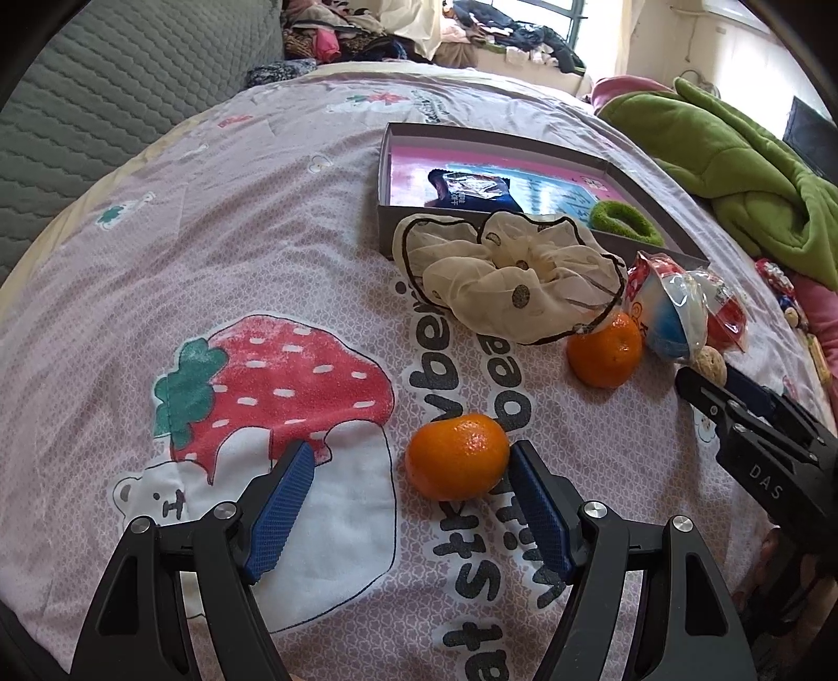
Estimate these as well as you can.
Say the depth of the orange near (457, 456).
=> 4.0 in
Grasp planning: width of the orange near (457, 456)?
=> 1.5 in
